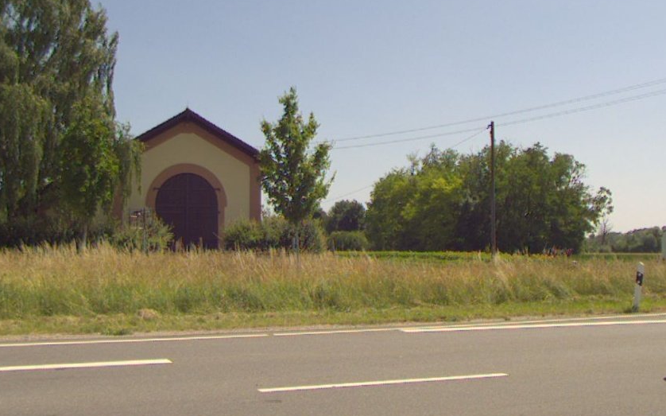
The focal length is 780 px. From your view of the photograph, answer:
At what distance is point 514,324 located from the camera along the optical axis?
1311cm

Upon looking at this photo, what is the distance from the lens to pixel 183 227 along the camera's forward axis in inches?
1745

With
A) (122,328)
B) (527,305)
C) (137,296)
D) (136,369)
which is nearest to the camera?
(136,369)

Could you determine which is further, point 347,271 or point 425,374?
point 347,271

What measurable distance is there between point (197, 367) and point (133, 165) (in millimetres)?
30636

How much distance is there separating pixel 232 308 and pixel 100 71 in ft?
91.4

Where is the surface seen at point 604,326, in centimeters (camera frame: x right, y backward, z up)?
(449, -1333, -191)

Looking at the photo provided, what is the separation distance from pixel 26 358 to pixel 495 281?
13.2m

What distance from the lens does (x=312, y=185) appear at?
20.7 metres

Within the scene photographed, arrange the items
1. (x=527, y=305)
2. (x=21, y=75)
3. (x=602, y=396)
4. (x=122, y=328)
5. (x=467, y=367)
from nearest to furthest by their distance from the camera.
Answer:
(x=602, y=396)
(x=467, y=367)
(x=122, y=328)
(x=527, y=305)
(x=21, y=75)

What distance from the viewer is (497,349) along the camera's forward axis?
10.3m

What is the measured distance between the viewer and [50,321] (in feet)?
40.3

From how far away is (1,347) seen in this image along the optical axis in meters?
9.39

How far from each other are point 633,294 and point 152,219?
25068mm

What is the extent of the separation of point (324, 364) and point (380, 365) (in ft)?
2.05

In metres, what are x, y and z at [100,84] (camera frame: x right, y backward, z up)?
(-11.23, -37.21, 5.70)

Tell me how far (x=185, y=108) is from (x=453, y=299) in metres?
29.2

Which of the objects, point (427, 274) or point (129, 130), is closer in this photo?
point (427, 274)

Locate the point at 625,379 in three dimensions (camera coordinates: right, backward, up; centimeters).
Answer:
(304, -834, -172)

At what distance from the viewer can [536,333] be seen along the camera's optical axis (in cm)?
1208

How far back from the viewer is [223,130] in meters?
44.3

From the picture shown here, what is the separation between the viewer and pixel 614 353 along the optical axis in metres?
10.2

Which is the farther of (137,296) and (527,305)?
(527,305)
